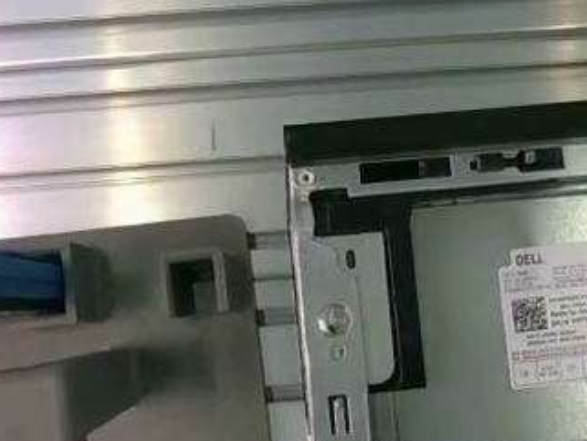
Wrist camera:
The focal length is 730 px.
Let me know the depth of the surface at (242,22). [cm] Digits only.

39.3

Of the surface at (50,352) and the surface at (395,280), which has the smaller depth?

surface at (395,280)

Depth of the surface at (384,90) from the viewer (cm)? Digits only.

39.0

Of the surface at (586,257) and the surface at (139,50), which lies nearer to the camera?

surface at (586,257)

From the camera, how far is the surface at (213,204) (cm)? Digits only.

38.2

